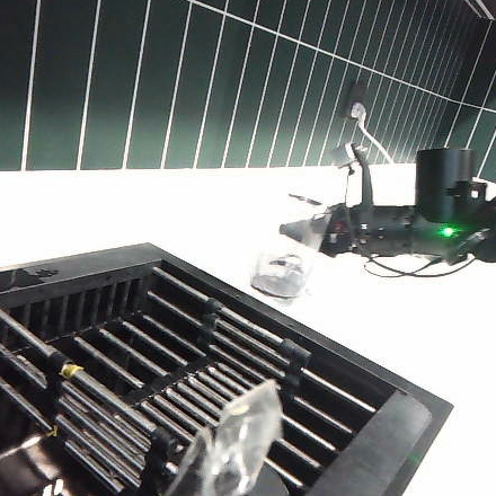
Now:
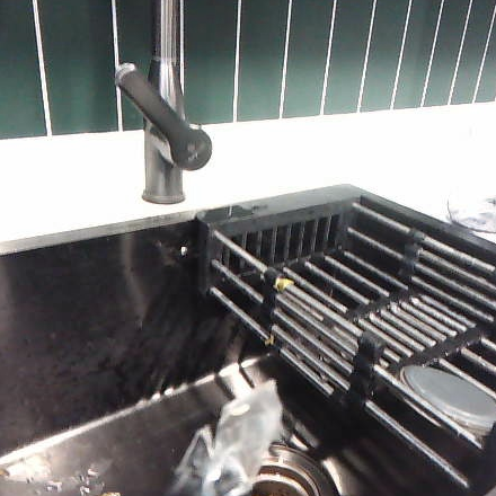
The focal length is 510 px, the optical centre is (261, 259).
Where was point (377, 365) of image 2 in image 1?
[169, 463]
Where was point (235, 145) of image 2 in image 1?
[22, 197]
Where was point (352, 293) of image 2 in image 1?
[149, 364]
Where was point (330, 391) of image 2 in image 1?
[119, 489]
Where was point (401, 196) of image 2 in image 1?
[202, 260]
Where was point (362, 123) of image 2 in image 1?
[165, 181]
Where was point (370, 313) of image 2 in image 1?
[167, 388]
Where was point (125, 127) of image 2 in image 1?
out of view
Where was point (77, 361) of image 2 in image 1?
out of view
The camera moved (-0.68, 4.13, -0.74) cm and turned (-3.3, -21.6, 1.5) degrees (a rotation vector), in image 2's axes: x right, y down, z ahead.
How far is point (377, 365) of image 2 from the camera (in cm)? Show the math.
In image 1: (169, 463)
Lens distortion: small
Corrected for the turn = (169, 463) rotated by (3.3, 21.6, -1.5) degrees = (368, 430)
Shift in y = 430 - 365 = 65 px
Pixels from centre = 430 - 259 = 171 px
Depth = (focal length × move down - pixels from centre × move ahead) / shift = (510 × 4.13 - 171 × (-0.74)) / 65 = (2106.3 - (-126.54)) / 65 = 2232.84 / 65 = 34.4 cm
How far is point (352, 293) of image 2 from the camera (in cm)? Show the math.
In image 1: (149, 364)
Lens distortion: small
Corrected for the turn = (149, 364) rotated by (3.3, 21.6, -1.5) degrees = (346, 333)
Shift in y = 333 - 293 = 40 px
Pixels from centre = 333 - 259 = 74 px
Depth = (focal length × move down - pixels from centre × move ahead) / shift = (510 × 4.13 - 74 × (-0.74)) / 40 = (2106.3 - (-54.76)) / 40 = 2161.06 / 40 = 54.0 cm
